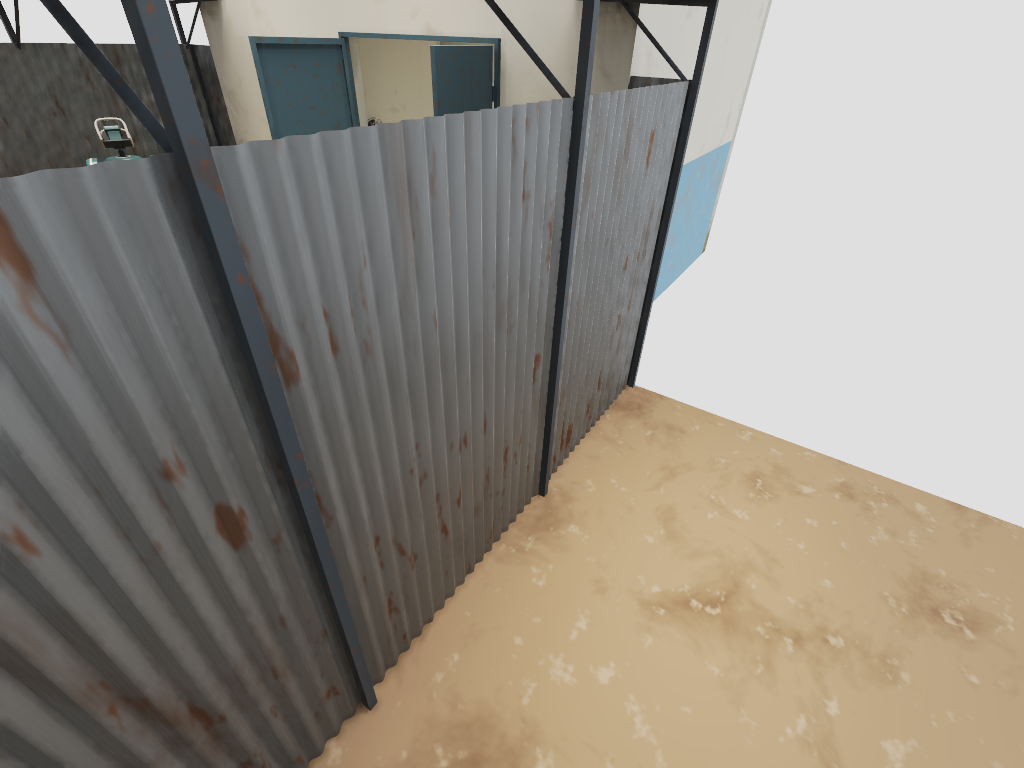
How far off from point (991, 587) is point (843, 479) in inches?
31.34

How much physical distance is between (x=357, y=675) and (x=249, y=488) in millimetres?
1011

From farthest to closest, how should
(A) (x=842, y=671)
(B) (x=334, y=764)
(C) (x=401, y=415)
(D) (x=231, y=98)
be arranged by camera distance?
(D) (x=231, y=98)
(A) (x=842, y=671)
(B) (x=334, y=764)
(C) (x=401, y=415)

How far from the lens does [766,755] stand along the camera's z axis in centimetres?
182.5

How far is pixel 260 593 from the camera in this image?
1261mm

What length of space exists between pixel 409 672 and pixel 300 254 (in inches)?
70.39

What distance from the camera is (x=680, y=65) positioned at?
336.1 centimetres

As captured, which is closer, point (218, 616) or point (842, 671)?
point (218, 616)

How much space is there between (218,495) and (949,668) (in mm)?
2910

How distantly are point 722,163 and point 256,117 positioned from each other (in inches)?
192.04

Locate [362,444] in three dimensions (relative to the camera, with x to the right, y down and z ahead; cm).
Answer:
(-42.7, 17.3, 138.8)

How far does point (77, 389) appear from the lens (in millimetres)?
768

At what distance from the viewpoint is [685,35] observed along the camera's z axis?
3.250m

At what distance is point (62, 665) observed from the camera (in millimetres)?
895

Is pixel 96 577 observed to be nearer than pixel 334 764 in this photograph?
Yes

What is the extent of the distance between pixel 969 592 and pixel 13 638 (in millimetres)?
3527

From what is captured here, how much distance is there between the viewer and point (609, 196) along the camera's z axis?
2.213m

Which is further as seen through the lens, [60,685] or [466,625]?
[466,625]

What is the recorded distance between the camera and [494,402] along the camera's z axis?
200.3cm

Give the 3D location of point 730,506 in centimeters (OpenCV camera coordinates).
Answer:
(125.9, 70.6, 280.2)

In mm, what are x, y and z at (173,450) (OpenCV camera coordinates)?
(-650, 128, 933)

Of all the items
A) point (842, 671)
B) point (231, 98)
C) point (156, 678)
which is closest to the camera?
point (156, 678)

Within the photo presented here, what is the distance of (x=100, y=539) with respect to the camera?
0.871 m
